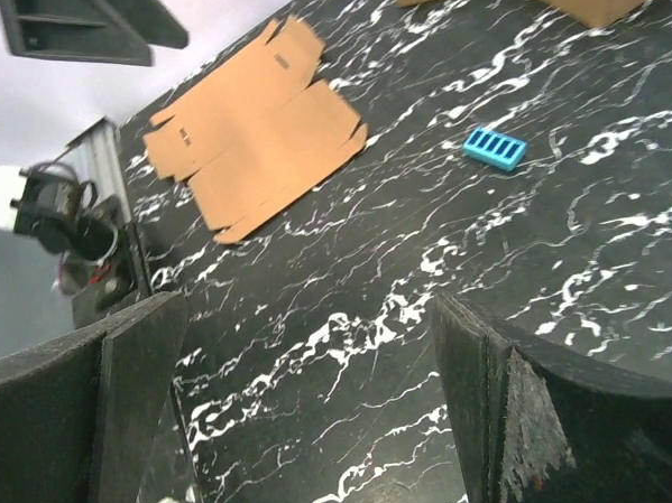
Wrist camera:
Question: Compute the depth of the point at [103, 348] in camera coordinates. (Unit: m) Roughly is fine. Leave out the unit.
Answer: 0.09

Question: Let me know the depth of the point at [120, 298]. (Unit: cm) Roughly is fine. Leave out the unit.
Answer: 60

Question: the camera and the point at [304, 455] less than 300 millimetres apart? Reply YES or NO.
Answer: NO

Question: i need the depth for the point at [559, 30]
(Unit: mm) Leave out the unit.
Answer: 522

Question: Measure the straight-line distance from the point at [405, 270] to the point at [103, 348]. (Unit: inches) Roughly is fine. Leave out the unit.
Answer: 15

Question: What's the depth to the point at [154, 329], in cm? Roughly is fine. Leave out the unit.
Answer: 12

